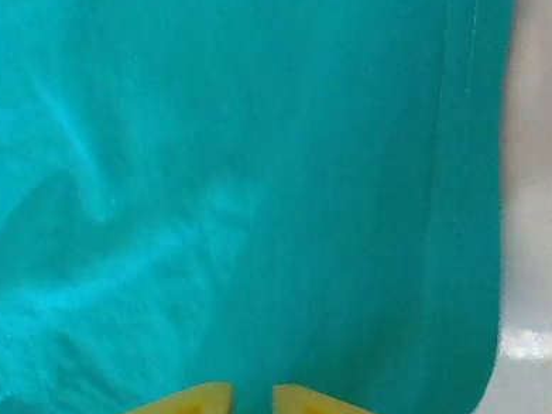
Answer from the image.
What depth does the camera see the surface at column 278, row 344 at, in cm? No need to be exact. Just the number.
16
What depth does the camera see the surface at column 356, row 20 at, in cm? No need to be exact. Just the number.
12
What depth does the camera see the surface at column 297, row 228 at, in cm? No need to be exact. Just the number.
14
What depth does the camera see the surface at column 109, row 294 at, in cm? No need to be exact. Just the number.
19
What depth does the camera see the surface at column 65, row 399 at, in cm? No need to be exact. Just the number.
21
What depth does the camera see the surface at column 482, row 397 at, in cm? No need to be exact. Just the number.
14
